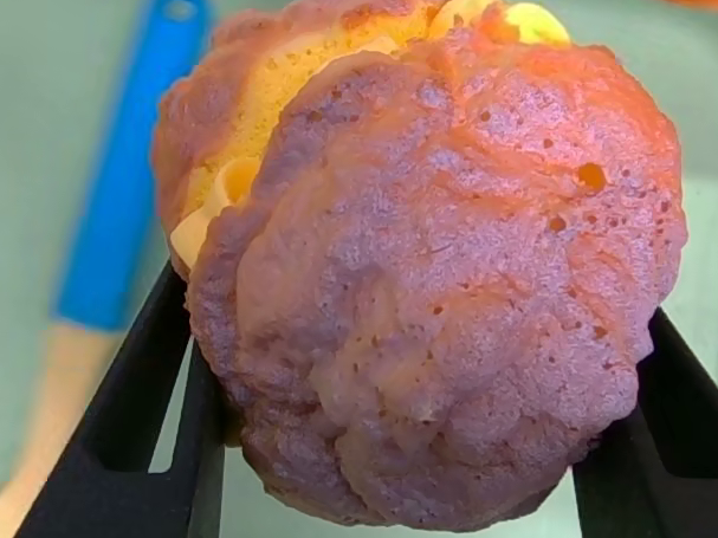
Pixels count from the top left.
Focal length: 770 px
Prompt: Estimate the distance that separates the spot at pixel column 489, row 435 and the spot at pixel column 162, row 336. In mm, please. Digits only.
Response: 51

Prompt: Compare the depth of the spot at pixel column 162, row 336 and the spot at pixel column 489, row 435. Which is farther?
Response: spot at pixel column 162, row 336

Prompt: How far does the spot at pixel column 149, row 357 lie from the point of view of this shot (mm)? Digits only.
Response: 108

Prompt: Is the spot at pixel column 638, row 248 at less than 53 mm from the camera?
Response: No.

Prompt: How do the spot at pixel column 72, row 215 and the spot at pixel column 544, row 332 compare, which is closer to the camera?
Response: spot at pixel column 544, row 332

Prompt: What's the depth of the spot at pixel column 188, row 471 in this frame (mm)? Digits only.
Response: 89

